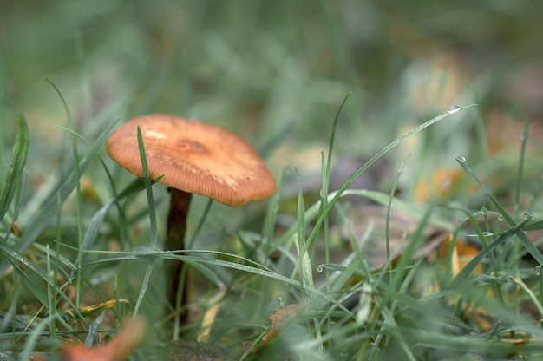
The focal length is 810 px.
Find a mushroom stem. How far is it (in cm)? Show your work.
Location: (176, 243)
Edge pixels: (178, 189), (181, 316)
Size in pixels = √((181 - 178)² + (316 - 189)²) = 127 px
True size ≈ 3.6 cm
Distance = focal length × true size / size in pixels = 810 × 3.6 / 127 = 23.0 cm
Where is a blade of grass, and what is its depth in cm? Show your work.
Location: (76, 184)
Edge pixels: (52, 82), (78, 304)
Size in pixels = √((78 - 52)² + (304 - 82)²) = 224 px
True size ≈ 5.5 cm
Distance = focal length × true size / size in pixels = 810 × 5.5 / 224 = 19.9 cm
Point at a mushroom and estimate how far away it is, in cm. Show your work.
Location: (191, 169)
Edge pixels: (123, 124), (243, 204)
Size in pixels = √((243 - 123)² + (204 - 124)²) = 144 px
True size ≈ 3.9 cm
Distance = focal length × true size / size in pixels = 810 × 3.9 / 144 = 21.9 cm
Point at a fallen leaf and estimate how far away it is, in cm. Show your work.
Location: (281, 318)
Edge pixels: (262, 338), (298, 304)
Size in pixels = √((298 - 262)² + (338 - 304)²) = 50 px
True size ≈ 1.2 cm
Distance = focal length × true size / size in pixels = 810 × 1.2 / 50 = 19.4 cm
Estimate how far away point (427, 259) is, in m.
0.239
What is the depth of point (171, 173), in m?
0.203
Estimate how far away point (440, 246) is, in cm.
24.4
